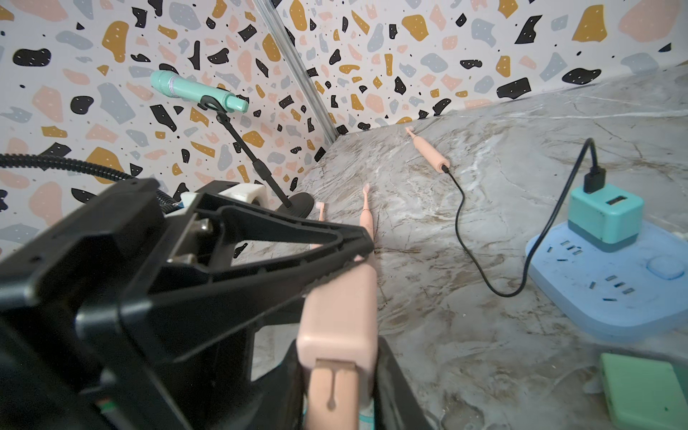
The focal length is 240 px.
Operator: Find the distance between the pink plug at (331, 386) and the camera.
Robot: approx. 6.8 centimetres
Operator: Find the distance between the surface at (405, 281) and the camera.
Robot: approx. 32.1 centimetres
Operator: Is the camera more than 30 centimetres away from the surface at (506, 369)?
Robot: no
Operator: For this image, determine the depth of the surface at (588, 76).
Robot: approx. 43.1 centimetres
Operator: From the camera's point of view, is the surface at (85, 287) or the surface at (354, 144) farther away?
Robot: the surface at (354, 144)
